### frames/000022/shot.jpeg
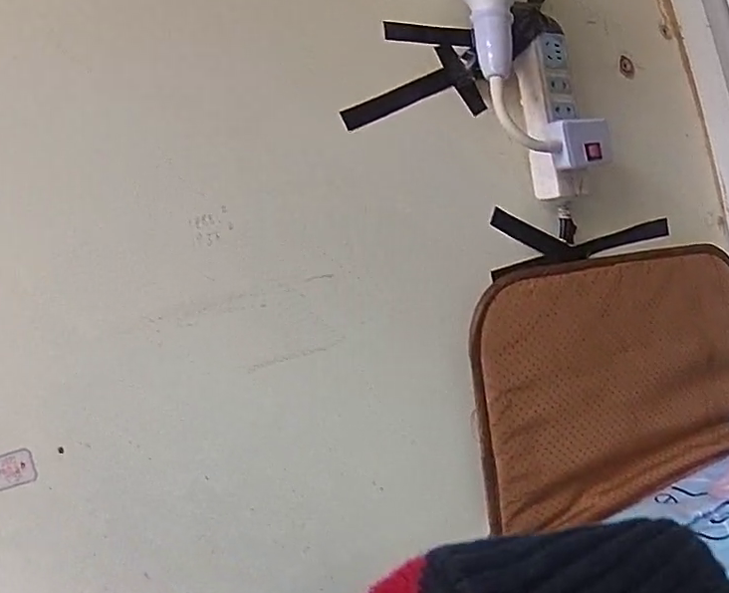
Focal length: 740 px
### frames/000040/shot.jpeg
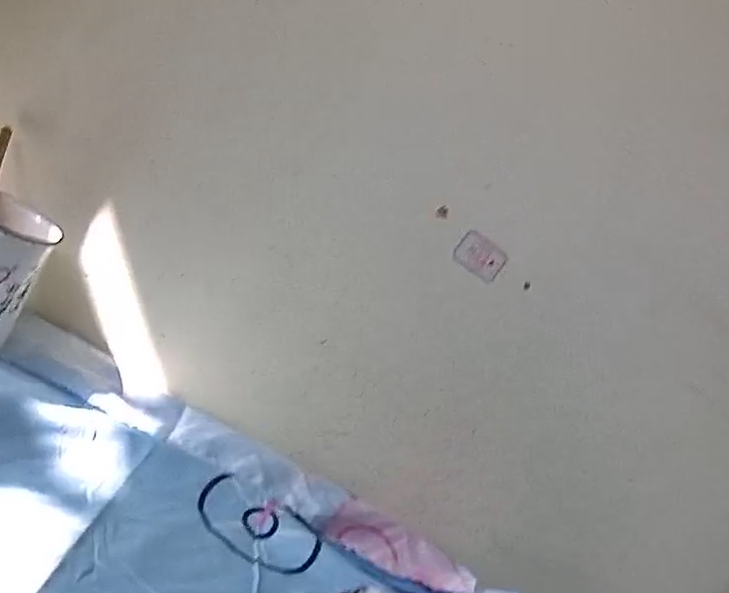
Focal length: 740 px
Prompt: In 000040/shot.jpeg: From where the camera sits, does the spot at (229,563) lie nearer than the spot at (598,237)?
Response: Yes

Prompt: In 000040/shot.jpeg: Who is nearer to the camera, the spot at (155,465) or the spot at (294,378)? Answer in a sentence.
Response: Of the spot at (155,465) and the spot at (294,378), the camera is closer to the spot at (155,465).

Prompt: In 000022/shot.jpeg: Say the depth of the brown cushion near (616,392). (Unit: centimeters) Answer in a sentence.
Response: From the look of it, the brown cushion near (616,392) is 65.2 centimetres from the camera.

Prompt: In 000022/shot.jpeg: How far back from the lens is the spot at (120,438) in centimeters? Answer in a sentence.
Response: From the look of it, the spot at (120,438) is 50.1 centimetres from the camera.

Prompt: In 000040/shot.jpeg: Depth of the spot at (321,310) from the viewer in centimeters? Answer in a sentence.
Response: The z-distance from the camera to the spot at (321,310) is 50.6 centimetres.

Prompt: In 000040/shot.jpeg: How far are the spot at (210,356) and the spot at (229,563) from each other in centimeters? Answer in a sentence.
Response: Going straight from the spot at (210,356) to the spot at (229,563) covers 17.6 centimetres.

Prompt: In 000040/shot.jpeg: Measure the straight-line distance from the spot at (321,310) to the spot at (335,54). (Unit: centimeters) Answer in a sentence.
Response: The segment joining the spot at (321,310) and the spot at (335,54) has a length of 17.5 centimetres.

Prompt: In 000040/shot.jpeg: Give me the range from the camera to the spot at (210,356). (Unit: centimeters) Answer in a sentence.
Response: The picture puts the spot at (210,356) at a depth of 51.0 centimetres.

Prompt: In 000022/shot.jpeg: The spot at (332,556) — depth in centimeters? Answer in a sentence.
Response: The camera is separated from the spot at (332,556) by 55.6 centimetres.

